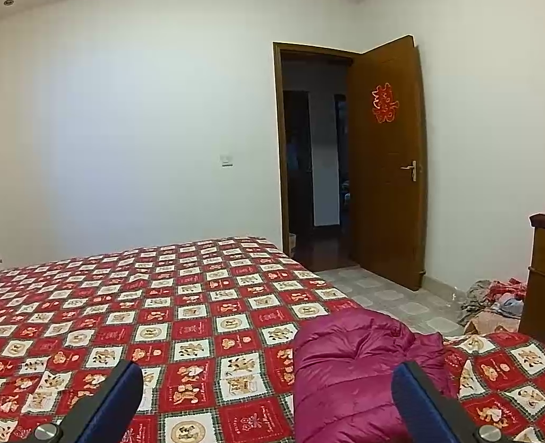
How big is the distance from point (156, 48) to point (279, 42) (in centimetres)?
102.4

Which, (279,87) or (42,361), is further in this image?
(279,87)

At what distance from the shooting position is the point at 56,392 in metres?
0.438

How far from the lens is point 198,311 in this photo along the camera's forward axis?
2.635ft

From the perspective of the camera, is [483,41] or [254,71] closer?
[483,41]

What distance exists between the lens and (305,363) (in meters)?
0.443

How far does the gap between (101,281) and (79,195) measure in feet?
4.560

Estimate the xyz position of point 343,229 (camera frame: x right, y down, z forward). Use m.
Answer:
(1.001, 0.104, 4.556)

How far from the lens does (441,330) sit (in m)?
1.717

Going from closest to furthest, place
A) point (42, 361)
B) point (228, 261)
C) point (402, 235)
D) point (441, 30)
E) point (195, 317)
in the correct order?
point (42, 361) → point (195, 317) → point (228, 261) → point (441, 30) → point (402, 235)

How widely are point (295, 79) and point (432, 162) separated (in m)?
2.626

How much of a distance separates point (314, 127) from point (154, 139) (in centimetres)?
268.1

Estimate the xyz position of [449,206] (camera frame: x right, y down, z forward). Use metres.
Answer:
(1.259, -0.147, 2.104)

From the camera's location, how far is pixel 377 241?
2.826m

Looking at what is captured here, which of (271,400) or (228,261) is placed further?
(228,261)

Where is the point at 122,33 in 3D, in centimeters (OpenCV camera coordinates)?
(-116.1, -156.3, 211.2)

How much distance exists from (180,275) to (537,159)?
188.6cm

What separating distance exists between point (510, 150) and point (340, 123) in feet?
10.545

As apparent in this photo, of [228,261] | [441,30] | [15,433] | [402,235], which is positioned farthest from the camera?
[402,235]

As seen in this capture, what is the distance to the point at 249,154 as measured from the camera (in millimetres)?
2597

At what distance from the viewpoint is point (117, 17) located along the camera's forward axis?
2070 mm

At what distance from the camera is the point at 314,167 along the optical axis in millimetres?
4524

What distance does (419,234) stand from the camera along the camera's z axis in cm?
234.1
